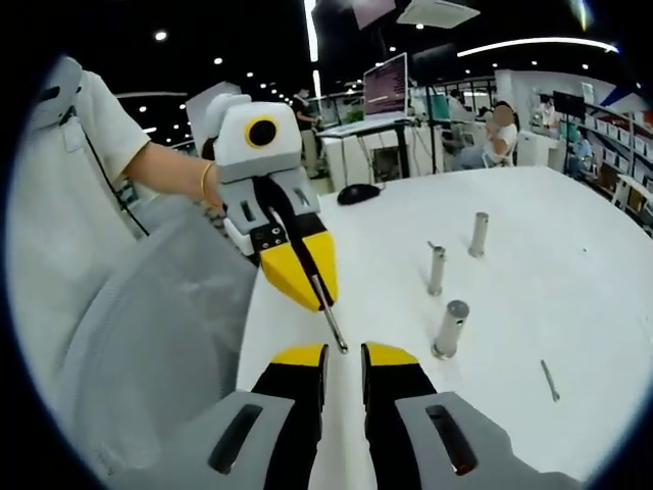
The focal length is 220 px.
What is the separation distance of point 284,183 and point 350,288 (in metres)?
0.16

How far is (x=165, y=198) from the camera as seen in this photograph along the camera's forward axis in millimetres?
252

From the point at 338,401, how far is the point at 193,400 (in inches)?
6.12

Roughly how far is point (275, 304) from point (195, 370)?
142 mm

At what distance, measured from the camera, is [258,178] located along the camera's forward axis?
6.82 inches

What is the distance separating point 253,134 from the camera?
140 millimetres

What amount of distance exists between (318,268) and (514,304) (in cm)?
23.7

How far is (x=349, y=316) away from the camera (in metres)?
0.24

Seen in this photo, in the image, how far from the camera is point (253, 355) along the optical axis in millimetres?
210

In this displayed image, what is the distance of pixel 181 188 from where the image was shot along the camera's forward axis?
237mm

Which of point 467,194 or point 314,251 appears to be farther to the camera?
point 467,194

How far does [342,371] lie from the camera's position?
0.18 m

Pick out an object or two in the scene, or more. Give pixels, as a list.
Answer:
- strip light (311,31)
- cotter pin (332,320)

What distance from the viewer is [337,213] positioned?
47.8 centimetres

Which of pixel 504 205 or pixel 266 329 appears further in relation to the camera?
pixel 504 205

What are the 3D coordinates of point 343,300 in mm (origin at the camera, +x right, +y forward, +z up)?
(6, 263, -66)

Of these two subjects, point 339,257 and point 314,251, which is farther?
point 339,257

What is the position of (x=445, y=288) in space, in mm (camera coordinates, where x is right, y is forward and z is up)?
(133, 242, -50)
